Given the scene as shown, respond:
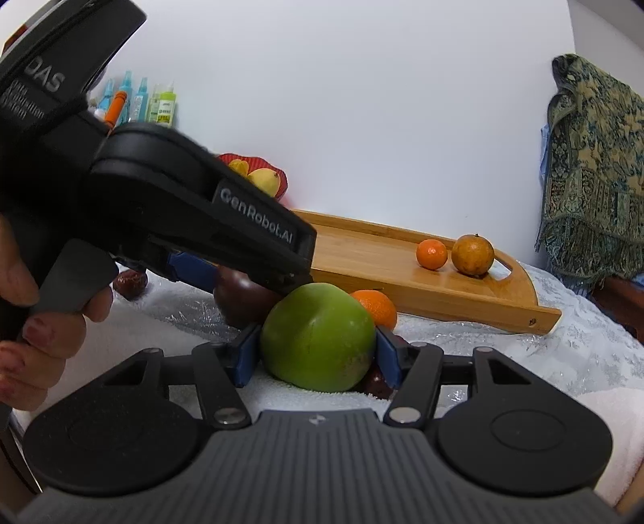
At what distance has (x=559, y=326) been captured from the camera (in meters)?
0.233

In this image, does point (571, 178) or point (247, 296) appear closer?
point (247, 296)

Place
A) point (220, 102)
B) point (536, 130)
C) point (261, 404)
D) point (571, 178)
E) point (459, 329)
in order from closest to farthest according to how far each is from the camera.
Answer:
point (261, 404), point (459, 329), point (571, 178), point (536, 130), point (220, 102)

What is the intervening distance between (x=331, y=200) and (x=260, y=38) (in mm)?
547

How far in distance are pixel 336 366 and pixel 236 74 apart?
0.905m

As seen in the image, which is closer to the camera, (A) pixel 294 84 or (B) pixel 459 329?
(B) pixel 459 329

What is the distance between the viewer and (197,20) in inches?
28.08

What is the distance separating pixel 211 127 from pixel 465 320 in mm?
863

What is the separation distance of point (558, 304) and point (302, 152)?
0.694m

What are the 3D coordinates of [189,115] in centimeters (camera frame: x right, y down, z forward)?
(-41.1, -44.9, 80.9)

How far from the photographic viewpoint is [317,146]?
76.7cm

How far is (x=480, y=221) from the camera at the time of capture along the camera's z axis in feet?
2.387

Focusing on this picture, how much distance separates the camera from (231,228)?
3.38 inches

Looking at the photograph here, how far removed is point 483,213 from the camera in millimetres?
721

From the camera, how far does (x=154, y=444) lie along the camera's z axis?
1.69 inches

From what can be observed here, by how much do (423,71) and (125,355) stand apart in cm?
85.0

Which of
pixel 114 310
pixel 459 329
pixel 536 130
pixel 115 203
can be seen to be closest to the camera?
pixel 115 203

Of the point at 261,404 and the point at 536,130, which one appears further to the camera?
the point at 536,130

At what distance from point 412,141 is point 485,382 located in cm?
75.7

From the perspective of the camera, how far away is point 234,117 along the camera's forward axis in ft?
2.584

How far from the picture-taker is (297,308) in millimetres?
120

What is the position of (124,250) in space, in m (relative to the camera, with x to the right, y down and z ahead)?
(-0.080, -0.003, 0.104)

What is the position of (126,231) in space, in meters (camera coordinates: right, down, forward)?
(-0.075, -0.010, 0.099)
